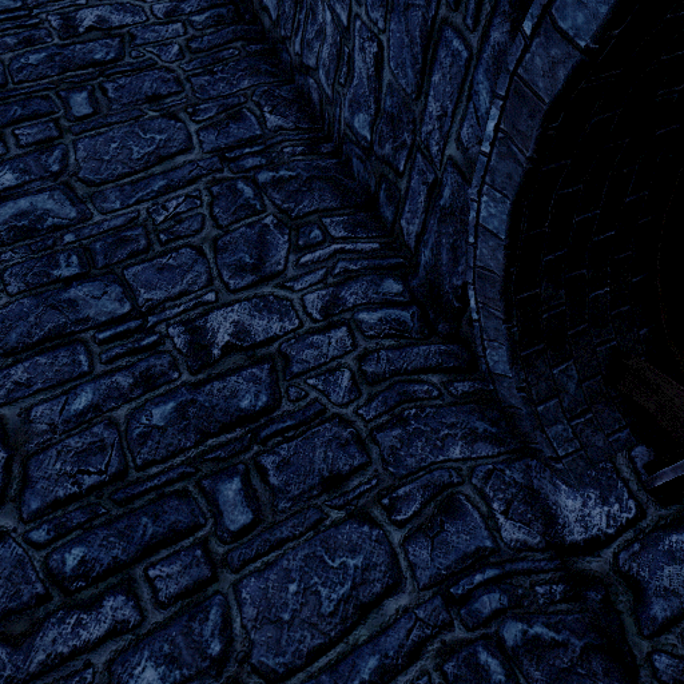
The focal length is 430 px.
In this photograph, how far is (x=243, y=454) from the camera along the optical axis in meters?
2.54

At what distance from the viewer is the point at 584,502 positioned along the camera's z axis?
230 centimetres

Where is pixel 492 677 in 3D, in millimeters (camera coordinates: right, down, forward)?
(784, 1754, 2098)

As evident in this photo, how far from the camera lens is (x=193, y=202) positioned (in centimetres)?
334

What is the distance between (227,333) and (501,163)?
190 centimetres

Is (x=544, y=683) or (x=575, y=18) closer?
(x=575, y=18)

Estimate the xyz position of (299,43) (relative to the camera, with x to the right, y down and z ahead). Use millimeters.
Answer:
(-335, -2405, 3638)

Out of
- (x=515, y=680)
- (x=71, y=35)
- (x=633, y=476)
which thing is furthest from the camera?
(x=71, y=35)

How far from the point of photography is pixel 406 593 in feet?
7.39

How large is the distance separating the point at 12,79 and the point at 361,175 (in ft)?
10.1

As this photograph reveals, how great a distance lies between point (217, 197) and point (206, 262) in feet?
1.98

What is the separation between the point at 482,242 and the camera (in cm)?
224

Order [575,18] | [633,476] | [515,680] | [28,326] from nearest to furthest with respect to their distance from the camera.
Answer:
[575,18] < [515,680] < [633,476] < [28,326]

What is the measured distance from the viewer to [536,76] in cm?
161

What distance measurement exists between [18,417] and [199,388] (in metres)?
1.05

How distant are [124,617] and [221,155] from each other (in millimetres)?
3238

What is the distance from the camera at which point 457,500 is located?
248 cm

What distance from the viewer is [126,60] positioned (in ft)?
13.1

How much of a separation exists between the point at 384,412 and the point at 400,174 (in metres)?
1.61

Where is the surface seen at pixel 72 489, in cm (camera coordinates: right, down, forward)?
(-151, 84, 241)

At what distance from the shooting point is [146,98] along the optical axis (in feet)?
12.5
